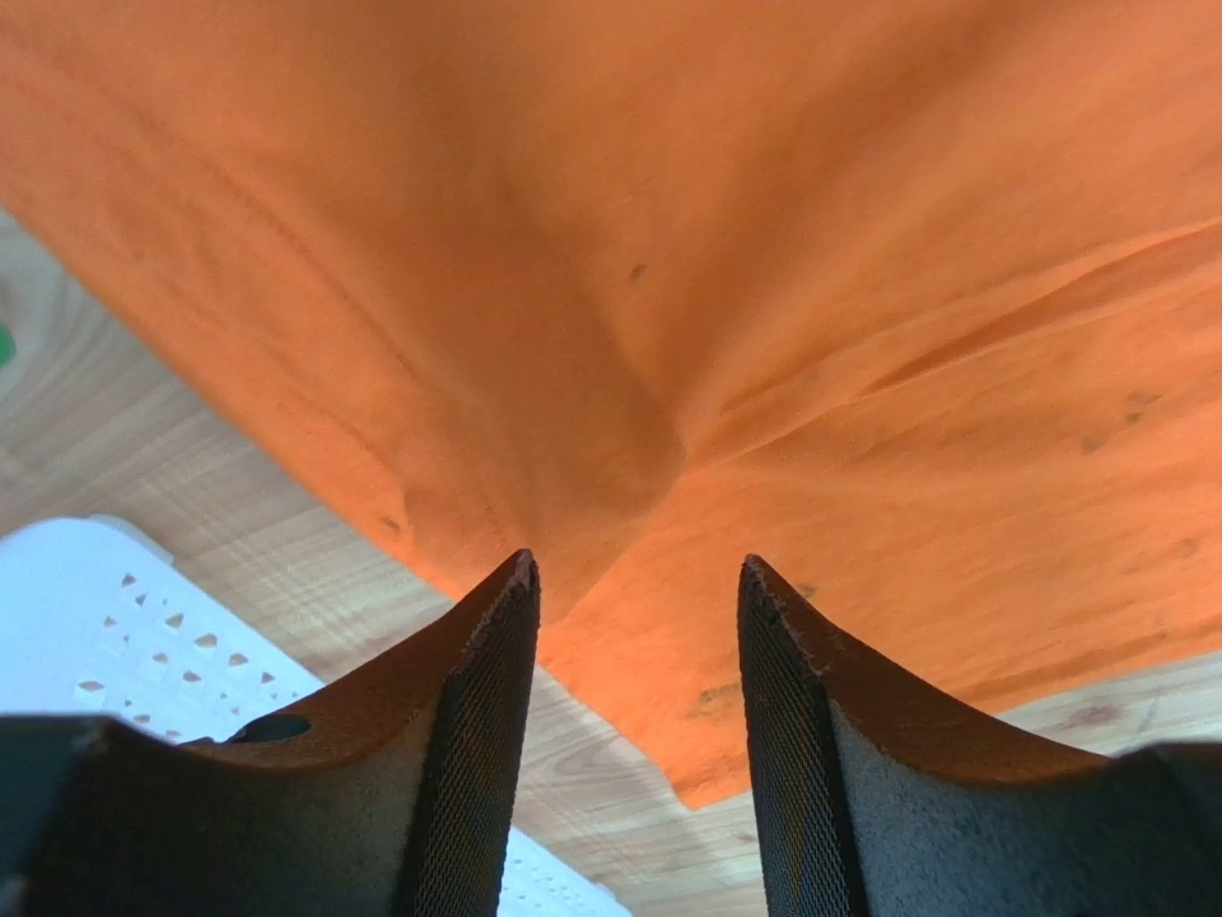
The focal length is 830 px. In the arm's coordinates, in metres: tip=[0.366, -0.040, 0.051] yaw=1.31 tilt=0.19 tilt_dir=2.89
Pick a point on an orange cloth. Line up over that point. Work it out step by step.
Orange cloth: at (919, 297)
Going straight down, the gripper lands at: (638, 434)
Error right in the image ≈ 0.054 m
Error up in the image ≈ 0.033 m
Image right, in the arm's axes = (cos(yaw), sin(yaw)) = (cos(1.31), sin(1.31)) = (0.258, 0.966)
Image up, in the arm's axes = (-sin(yaw), cos(yaw)) = (-0.966, 0.258)
Move = error right · image right + error up · image up = 0.054 · (0.258, 0.966) + 0.033 · (-0.966, 0.258) = (-0.018, 0.061) m
Target = tip + move = (0.366, -0.040) + (-0.018, 0.061) = (0.348, 0.021) m
Distance to move = √((-0.018)² + 0.061²) = 0.064 m
Already lined up (within 0.02 m)? 0.064 ≥ 0.02, so no
